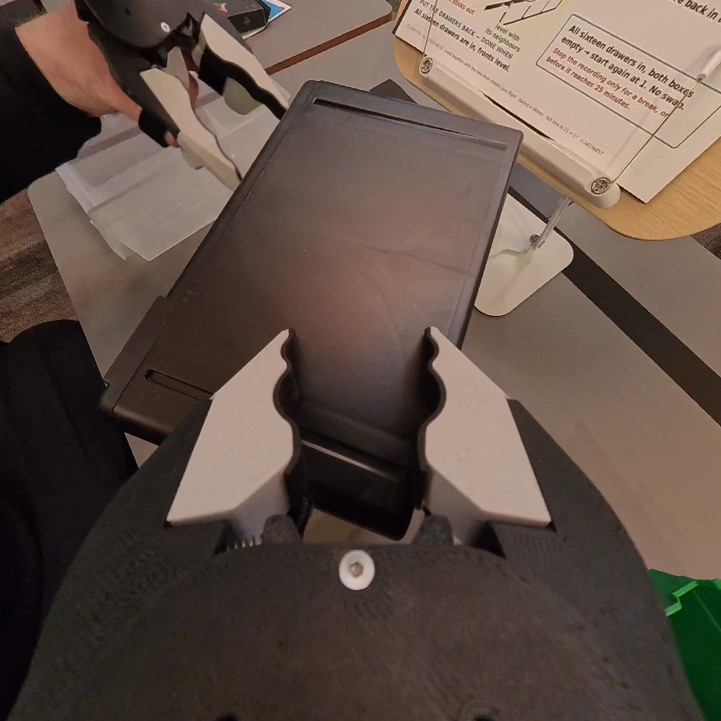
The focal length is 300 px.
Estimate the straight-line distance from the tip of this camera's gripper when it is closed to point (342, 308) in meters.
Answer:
0.02

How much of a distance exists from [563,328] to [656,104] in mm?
223

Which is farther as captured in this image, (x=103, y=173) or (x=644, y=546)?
(x=103, y=173)

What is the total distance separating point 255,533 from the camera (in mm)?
67

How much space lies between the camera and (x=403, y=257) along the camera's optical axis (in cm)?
16.8

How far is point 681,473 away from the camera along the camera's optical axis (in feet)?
1.06

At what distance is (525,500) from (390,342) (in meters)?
0.10

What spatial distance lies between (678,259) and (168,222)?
27.11 inches

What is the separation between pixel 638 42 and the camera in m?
0.21

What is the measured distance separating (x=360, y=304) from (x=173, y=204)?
380mm

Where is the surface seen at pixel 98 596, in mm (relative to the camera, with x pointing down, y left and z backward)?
(38, 43, -49)

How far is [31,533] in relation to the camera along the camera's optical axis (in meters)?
0.32

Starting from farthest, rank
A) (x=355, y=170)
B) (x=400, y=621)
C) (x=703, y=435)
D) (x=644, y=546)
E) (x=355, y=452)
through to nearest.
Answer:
(x=703, y=435) → (x=644, y=546) → (x=355, y=170) → (x=355, y=452) → (x=400, y=621)

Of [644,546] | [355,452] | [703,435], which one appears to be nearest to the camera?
[355,452]

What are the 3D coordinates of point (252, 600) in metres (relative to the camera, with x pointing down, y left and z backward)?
(0.036, 0.016, -0.046)

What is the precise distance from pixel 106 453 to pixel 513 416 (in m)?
0.45

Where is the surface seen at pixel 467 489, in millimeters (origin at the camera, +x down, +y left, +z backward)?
(28, -23, -66)

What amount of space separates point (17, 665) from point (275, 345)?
441mm

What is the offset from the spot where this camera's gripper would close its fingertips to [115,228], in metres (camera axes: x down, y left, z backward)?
(-0.146, 0.297, -0.215)

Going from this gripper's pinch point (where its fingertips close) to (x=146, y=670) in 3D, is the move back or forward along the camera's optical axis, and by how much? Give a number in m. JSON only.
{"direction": "back", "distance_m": 0.113}

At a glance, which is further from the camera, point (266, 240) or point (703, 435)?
point (703, 435)

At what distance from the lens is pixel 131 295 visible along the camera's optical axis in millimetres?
416

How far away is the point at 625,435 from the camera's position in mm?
339

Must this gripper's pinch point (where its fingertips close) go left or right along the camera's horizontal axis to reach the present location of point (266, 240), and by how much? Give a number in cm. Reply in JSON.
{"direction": "left", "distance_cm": 5.4}

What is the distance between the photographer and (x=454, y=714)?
0.04 meters

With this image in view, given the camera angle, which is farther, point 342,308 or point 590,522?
point 342,308

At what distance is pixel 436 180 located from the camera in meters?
0.19
